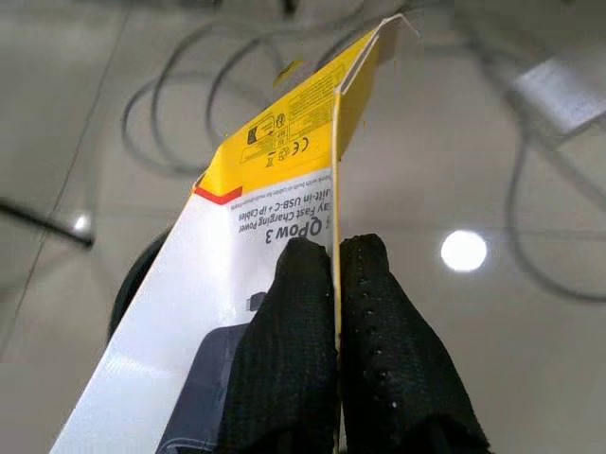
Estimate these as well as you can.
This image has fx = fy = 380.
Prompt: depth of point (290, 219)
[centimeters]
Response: about 13.0 centimeters

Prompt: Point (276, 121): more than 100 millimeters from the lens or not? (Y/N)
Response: Y

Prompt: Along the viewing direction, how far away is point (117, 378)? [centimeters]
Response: about 11.6 centimeters

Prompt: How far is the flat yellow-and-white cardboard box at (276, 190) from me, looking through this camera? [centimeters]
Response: about 14.0 centimeters

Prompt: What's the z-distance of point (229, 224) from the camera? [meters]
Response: about 0.155 meters

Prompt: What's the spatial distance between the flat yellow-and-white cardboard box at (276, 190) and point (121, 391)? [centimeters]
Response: about 8.1 centimeters

